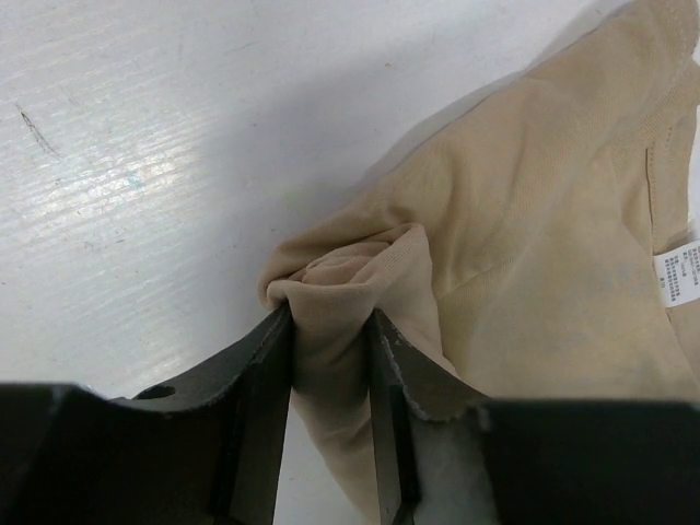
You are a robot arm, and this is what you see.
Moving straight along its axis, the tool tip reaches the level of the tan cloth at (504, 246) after 4.3 centimeters.
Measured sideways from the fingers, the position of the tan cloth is 7.3 centimeters right.
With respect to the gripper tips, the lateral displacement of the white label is 17.8 centimeters right.
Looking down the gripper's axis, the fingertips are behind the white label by 6.2 centimeters.
